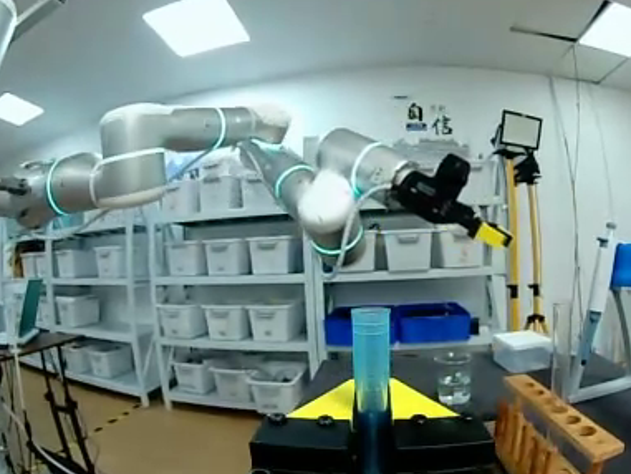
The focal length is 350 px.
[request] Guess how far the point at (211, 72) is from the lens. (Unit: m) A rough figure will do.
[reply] The camera is 2.69 m from the point at (211, 72).
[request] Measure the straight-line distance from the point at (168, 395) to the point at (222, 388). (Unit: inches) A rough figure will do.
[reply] It's about 20 in.
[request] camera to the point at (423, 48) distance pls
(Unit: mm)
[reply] Depth: 2345 mm.
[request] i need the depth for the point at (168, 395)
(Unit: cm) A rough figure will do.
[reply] Around 223 cm.
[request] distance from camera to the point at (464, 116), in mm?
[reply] It's roughly 2491 mm from the lens.
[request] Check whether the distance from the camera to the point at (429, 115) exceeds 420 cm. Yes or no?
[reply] No.
